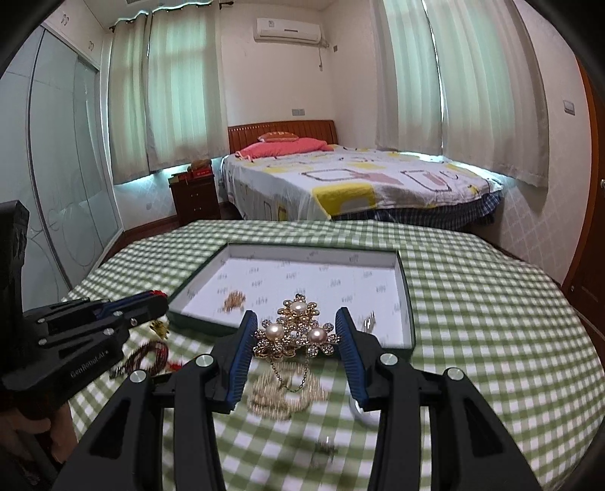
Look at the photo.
distance camera to the spot at (254, 139) (m) ... 2.36
line length the spot at (178, 217) to the spot at (385, 73) (m) ... 2.47
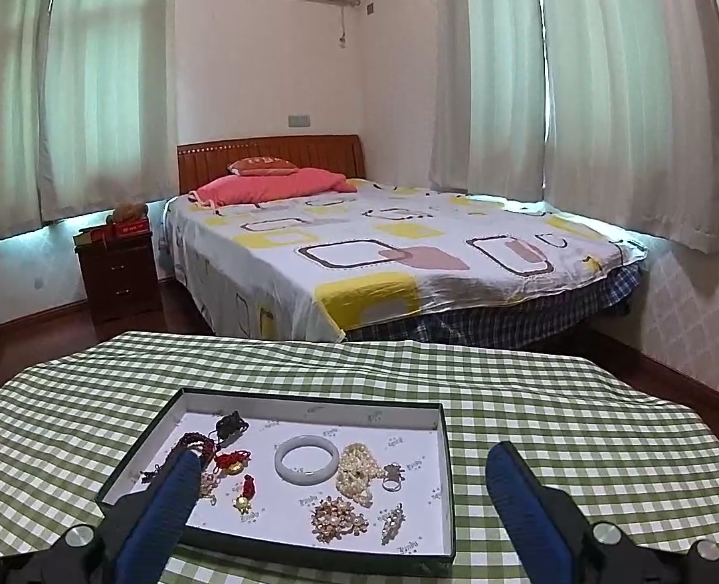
distance camera to the spot at (387, 175) (m) ... 2.86
line length the spot at (335, 12) to the spot at (504, 326) (m) ... 2.86
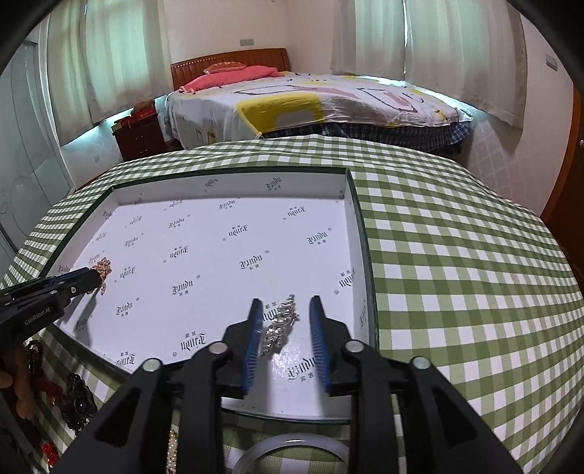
distance camera to the spot at (217, 158) (m) ... 0.32
line length the spot at (217, 158) to the spot at (395, 163) (m) ... 0.30
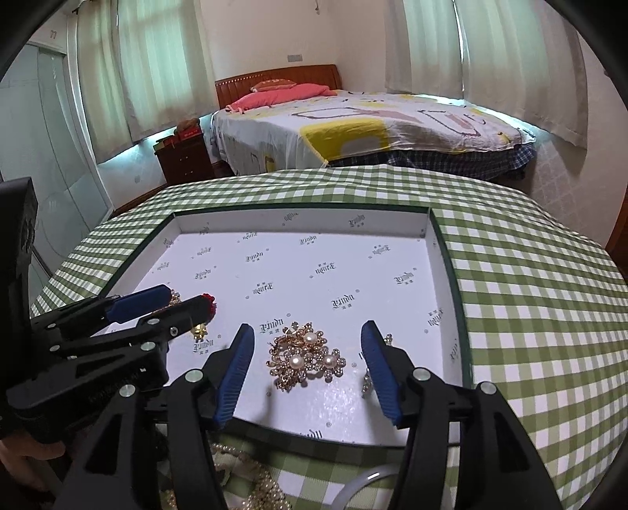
distance camera to the spot at (218, 316) (m) ... 0.20
line length the spot at (139, 144) to the spot at (228, 120) (m) ... 1.33
